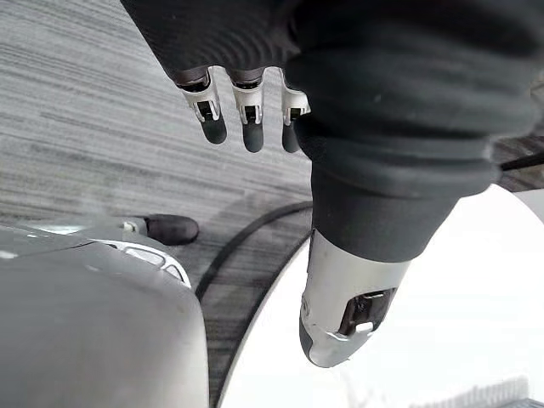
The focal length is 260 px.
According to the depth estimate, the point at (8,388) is 3.3 inches from the camera.
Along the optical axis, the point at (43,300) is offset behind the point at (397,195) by 2.5 inches.
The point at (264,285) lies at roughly 26.0 inches from the camera.
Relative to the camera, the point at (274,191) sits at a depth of 27.2 inches.
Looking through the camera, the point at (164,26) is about 3.0 inches away.
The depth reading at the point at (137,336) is 5.7 inches.
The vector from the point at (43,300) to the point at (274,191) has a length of 22.9 inches.
